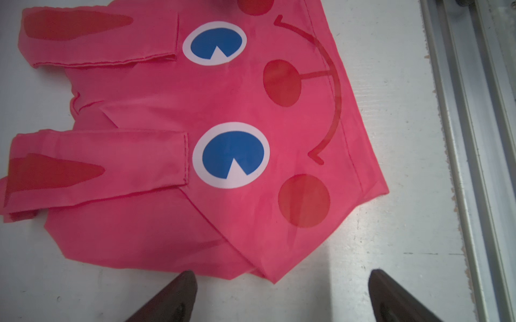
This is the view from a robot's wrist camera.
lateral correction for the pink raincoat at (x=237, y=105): Left
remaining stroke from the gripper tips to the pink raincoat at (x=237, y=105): 97 millimeters
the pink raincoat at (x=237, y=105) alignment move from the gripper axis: Left: 25 millimeters; up: 62 millimeters
